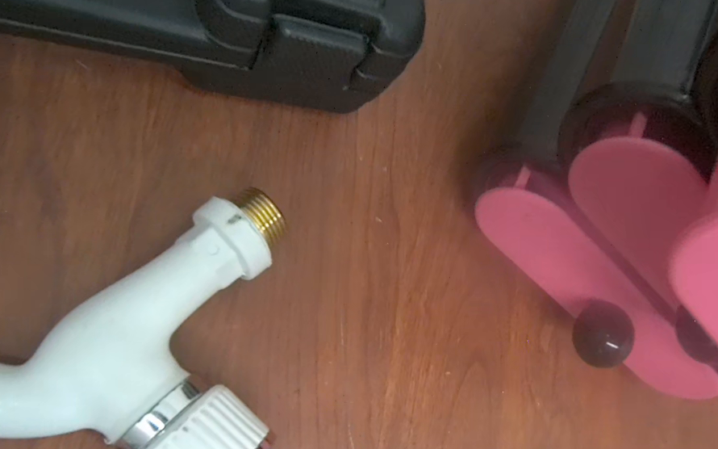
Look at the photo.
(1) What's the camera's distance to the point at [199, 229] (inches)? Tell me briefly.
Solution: Looks like 7.6 inches.
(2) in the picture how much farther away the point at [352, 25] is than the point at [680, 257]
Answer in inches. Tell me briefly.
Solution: Roughly 2.5 inches.
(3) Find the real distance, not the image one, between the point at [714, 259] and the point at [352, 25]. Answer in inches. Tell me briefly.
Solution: Estimated: 5.1 inches.
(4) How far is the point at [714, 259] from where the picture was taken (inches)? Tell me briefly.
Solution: Roughly 4.7 inches.
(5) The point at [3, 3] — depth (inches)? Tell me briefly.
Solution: Looks like 6.8 inches.
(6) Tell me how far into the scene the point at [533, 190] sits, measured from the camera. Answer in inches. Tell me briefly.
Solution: I'd say 8.5 inches.
